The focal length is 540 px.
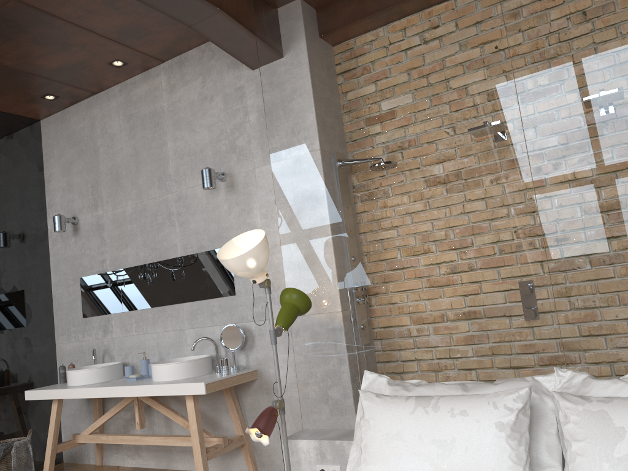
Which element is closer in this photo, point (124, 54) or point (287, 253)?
point (287, 253)

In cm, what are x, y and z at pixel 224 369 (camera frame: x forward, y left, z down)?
(377, 62, 93)

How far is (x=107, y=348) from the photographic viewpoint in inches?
192

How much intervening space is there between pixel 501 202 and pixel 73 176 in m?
4.18

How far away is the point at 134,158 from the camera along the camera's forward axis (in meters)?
4.78

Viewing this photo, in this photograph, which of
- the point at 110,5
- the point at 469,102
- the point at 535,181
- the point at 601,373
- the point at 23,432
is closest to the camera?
the point at 601,373

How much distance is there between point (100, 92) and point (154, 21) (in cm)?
136

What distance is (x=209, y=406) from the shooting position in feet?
13.9

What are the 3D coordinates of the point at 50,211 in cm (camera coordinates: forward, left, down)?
(539, 261, -24)

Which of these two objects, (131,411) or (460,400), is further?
(131,411)

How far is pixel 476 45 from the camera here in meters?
2.62

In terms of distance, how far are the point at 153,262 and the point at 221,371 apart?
51.5 inches

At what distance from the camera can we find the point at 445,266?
2655 mm

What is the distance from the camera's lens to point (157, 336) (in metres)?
4.54

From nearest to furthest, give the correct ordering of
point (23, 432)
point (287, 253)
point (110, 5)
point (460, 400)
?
point (460, 400)
point (287, 253)
point (110, 5)
point (23, 432)

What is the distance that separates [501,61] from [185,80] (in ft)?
9.14

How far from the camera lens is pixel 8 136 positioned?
522 cm

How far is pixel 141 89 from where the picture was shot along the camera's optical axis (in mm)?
4767

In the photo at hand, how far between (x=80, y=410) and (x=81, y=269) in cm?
130

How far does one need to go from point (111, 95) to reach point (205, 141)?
4.18 ft

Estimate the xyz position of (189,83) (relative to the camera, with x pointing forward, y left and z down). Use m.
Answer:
(4.47, 1.03, -1.25)

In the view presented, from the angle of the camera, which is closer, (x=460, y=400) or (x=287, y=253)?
(x=460, y=400)

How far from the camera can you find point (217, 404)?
13.7 ft
